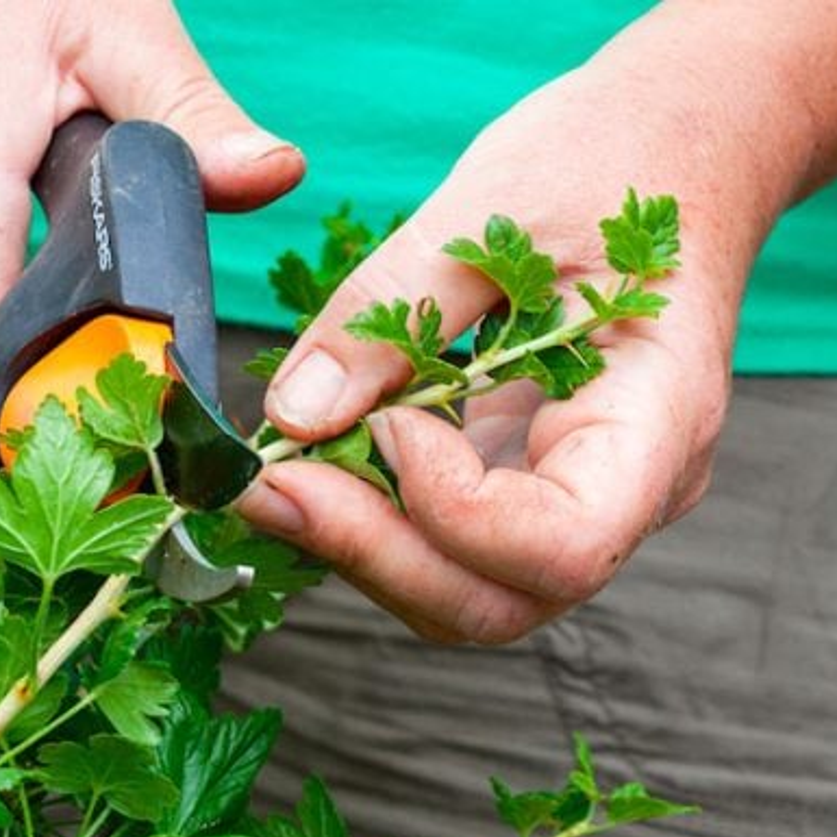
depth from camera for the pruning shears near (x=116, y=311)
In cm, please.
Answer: I'd estimate 68.6 centimeters.
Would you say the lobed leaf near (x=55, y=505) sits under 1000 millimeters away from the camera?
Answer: yep
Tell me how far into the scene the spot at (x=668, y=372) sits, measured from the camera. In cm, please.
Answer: I'd estimate 69.8 centimeters.
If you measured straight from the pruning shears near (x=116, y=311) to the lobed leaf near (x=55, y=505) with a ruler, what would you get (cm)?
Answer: ~11.2 centimeters
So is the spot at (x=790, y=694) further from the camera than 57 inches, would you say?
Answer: nope
